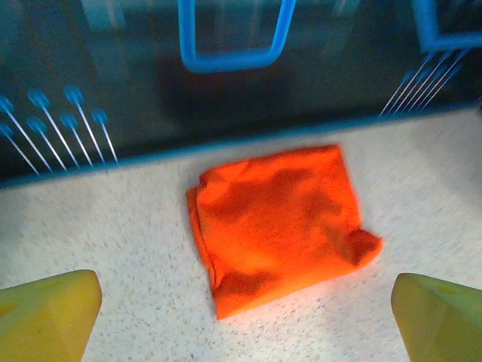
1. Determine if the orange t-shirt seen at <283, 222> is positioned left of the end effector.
no
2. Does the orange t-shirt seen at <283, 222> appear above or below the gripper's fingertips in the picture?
above
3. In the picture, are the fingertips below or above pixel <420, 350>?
above
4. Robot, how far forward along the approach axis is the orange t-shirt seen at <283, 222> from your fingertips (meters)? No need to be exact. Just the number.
0.25
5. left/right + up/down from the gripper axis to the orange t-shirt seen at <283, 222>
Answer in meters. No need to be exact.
right 0.05; down 0.15
